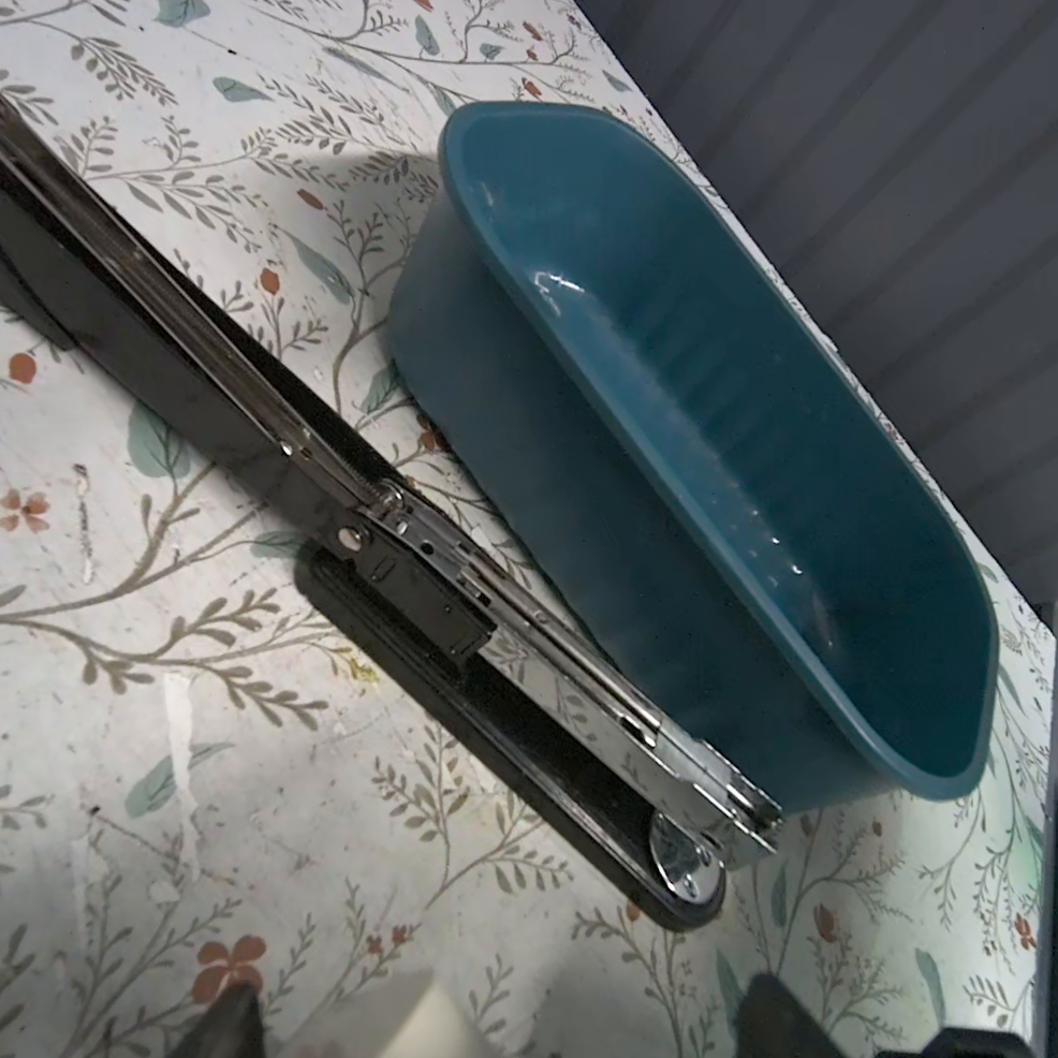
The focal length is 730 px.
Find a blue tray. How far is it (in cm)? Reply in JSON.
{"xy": [559, 241], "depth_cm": 31.2}
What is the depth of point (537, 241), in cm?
30.5
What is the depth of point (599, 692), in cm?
19.3
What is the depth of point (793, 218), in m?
0.578
